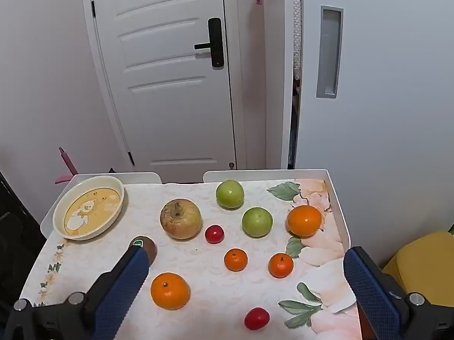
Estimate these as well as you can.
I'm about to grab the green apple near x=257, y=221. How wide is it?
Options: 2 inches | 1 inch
2 inches
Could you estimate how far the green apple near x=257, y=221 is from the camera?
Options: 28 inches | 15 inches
15 inches
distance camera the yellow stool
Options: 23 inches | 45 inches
23 inches
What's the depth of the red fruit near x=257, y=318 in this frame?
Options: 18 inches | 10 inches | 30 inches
10 inches
